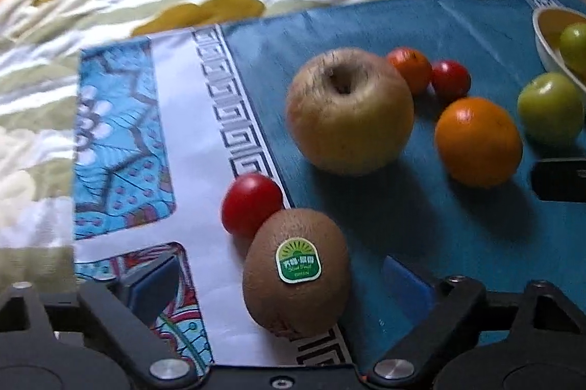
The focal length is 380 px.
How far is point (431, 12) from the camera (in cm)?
34.0
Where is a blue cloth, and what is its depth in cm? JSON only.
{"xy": [503, 237], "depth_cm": 20.0}
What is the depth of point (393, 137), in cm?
19.2
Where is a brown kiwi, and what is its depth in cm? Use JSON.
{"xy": [301, 309], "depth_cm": 15.1}
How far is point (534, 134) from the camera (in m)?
0.231
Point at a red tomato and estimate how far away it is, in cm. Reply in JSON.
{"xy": [253, 196], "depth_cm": 19.2}
